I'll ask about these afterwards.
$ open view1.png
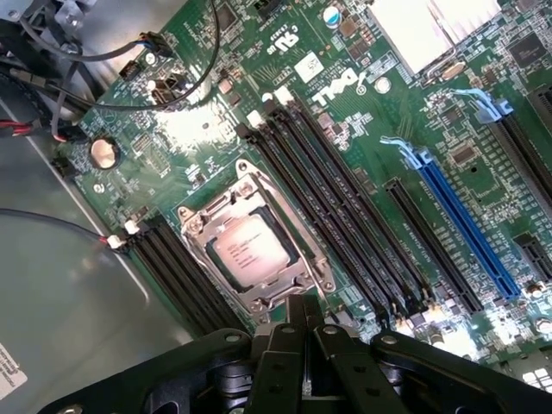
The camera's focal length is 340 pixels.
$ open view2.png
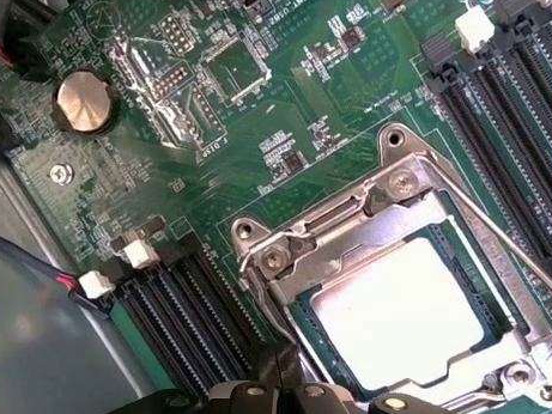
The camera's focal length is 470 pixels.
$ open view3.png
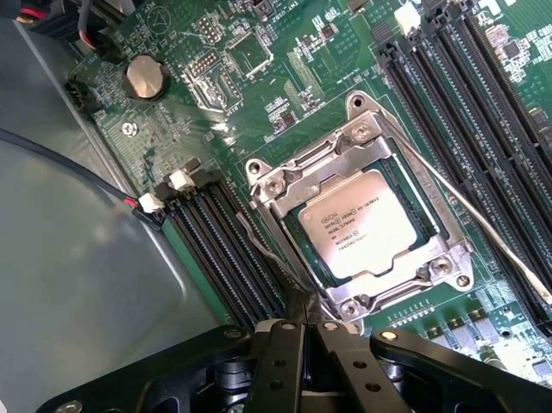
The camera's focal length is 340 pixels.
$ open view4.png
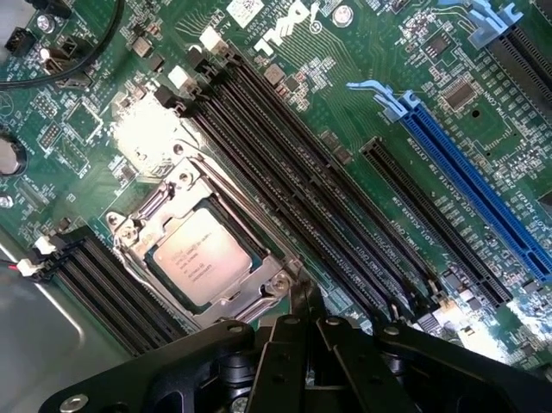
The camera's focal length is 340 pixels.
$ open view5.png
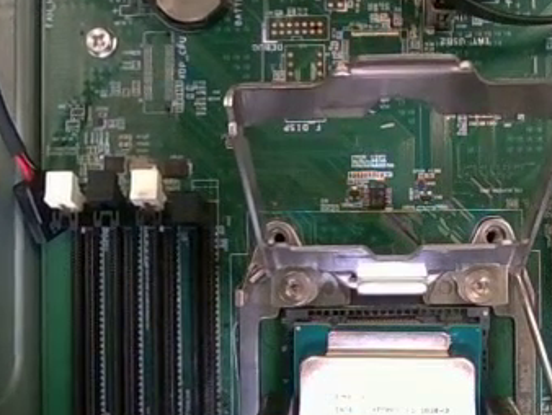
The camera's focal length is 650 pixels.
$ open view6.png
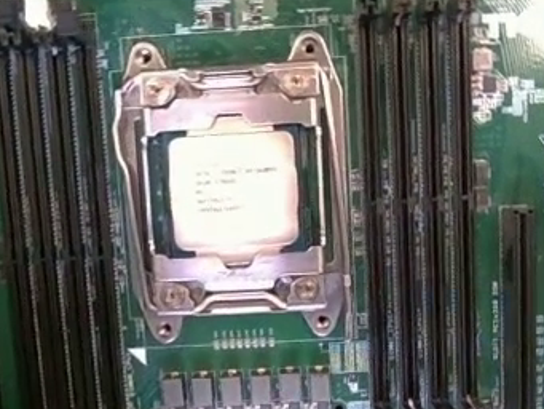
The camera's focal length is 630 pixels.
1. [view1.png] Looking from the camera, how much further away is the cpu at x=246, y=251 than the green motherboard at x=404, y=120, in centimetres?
Approx. 3.8 cm
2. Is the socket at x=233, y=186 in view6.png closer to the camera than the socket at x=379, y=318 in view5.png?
No
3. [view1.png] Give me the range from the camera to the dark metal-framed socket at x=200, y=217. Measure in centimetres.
Approx. 22.8 cm
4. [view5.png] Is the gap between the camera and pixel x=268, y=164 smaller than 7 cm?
No
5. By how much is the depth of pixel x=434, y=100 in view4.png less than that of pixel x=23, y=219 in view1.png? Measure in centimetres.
7.3 cm
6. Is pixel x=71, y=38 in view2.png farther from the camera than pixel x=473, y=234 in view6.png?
No
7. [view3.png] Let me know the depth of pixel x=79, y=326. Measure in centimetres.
Approx. 12.0 cm
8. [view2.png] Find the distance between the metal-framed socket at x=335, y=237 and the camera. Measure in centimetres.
Approx. 15.0 cm
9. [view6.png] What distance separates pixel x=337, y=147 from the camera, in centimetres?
Approx. 21.6 cm
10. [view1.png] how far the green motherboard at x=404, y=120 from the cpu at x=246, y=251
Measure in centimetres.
Approx. 12.3 cm
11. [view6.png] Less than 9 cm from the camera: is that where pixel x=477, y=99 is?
No
